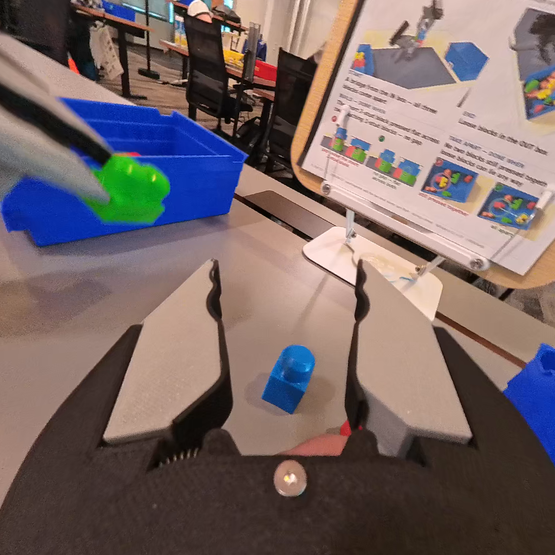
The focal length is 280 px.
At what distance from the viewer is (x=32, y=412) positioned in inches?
7.84

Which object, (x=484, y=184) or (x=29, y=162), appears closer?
(x=29, y=162)

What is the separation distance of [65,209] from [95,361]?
0.584 feet

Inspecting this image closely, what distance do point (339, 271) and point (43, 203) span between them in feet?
1.197

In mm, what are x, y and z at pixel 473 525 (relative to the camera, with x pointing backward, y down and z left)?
(-42, 39, -31)

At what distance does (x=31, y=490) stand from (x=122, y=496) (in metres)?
0.020

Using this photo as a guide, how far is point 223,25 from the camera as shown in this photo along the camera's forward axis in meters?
4.354

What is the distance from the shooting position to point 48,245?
0.330 m

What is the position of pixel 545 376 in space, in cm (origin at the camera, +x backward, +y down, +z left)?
(-21.2, 8.0, -21.6)

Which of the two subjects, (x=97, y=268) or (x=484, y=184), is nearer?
(x=484, y=184)

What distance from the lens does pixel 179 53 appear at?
2740 mm

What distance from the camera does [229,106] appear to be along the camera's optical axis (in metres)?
2.749

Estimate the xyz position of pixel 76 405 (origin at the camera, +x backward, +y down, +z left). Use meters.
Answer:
(-0.067, 0.030, 0.047)

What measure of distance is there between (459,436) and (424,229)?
304 millimetres

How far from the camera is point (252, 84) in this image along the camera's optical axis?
2.392 m

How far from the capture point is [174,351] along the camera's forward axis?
0.265ft

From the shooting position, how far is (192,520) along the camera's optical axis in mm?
44

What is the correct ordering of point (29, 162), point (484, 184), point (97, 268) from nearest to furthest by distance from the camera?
point (29, 162), point (484, 184), point (97, 268)

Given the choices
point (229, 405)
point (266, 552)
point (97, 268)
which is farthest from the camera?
point (97, 268)

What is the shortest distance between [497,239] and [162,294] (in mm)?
364

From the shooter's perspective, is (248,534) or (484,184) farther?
(484,184)

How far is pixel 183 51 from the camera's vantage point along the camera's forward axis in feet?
8.925

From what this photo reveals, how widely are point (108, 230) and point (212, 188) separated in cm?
15.3
